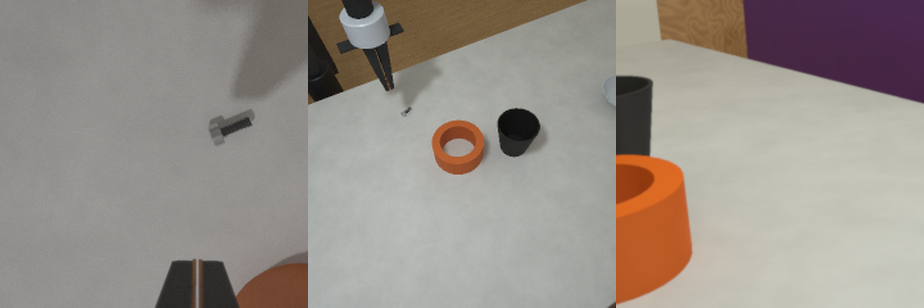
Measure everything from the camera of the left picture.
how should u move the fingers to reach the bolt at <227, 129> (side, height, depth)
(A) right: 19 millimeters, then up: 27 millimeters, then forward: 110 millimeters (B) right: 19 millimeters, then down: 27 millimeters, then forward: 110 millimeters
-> A
